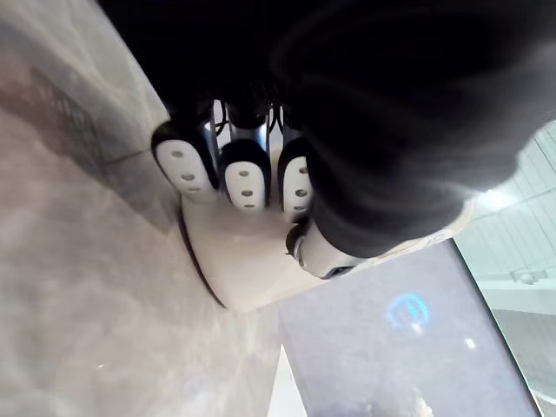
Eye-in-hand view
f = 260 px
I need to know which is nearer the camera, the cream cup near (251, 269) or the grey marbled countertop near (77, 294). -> grey marbled countertop
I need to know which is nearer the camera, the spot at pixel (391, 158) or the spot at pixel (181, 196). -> spot at pixel (391, 158)
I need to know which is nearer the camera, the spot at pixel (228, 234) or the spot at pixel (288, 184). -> spot at pixel (288, 184)
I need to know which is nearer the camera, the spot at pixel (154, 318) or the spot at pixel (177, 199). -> spot at pixel (154, 318)
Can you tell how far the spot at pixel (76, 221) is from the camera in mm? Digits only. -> 65
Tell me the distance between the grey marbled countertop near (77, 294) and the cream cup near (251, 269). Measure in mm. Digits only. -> 85
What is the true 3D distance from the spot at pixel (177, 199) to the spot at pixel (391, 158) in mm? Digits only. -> 111
